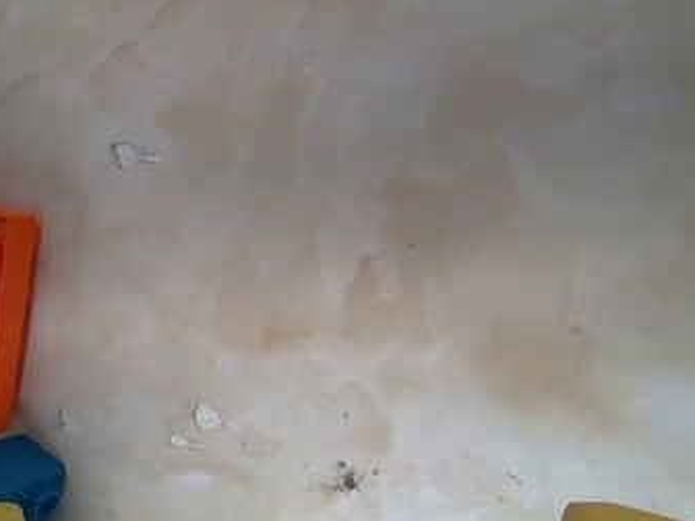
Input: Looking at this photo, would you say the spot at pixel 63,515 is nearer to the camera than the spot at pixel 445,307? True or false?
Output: False
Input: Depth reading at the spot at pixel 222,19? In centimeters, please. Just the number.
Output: 20.1
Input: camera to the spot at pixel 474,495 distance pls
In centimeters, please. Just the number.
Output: 17.8
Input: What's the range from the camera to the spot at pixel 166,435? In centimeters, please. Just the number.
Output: 21.2
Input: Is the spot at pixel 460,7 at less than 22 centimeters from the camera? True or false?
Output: True
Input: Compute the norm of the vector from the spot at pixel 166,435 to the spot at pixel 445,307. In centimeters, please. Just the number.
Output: 8.4
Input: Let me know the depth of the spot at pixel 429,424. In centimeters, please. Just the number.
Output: 18.2
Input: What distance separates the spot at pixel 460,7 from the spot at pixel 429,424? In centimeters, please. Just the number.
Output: 9.1
